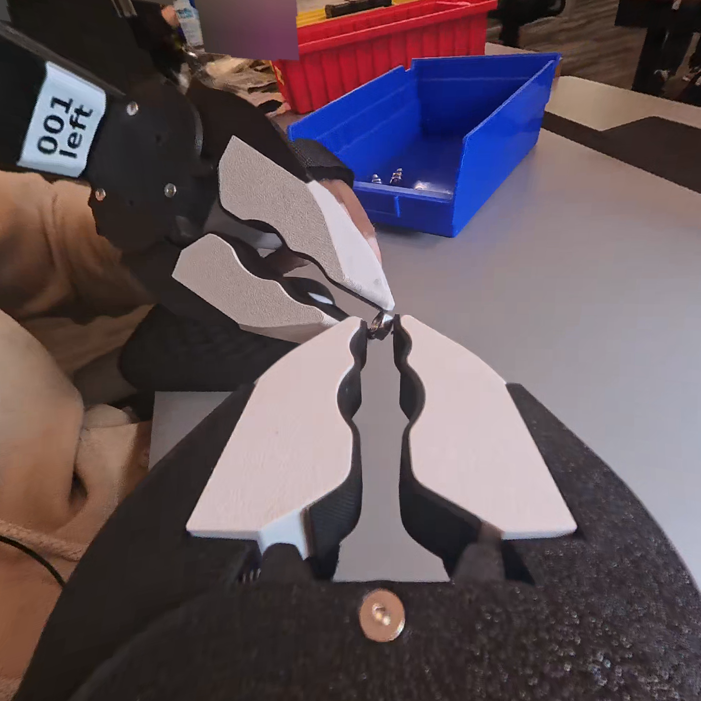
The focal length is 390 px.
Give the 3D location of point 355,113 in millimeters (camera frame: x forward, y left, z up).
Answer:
(497, -9, 309)

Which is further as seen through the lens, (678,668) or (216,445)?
(216,445)

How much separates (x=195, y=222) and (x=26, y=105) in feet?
0.205

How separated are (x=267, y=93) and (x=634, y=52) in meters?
4.041

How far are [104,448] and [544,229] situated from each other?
1.413 ft

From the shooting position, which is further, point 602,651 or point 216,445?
point 216,445

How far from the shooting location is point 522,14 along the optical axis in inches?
106.00

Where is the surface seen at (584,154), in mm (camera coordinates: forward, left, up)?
(474, -305, 255)

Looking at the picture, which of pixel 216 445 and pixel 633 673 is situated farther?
pixel 216 445

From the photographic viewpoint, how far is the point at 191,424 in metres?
0.298

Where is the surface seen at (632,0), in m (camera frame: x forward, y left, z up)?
(1.551, -1.224, 1.521)

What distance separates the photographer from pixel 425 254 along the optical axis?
39.0 centimetres

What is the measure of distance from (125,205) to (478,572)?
0.638 ft

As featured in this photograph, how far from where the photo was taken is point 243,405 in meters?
0.091

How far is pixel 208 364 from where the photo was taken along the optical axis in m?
0.312

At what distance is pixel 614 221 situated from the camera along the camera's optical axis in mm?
365

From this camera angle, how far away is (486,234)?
0.393 m

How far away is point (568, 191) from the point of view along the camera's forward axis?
419mm

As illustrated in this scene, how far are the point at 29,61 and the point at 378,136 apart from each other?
481mm

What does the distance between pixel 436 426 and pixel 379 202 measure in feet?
1.207

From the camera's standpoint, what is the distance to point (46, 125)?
0.506ft
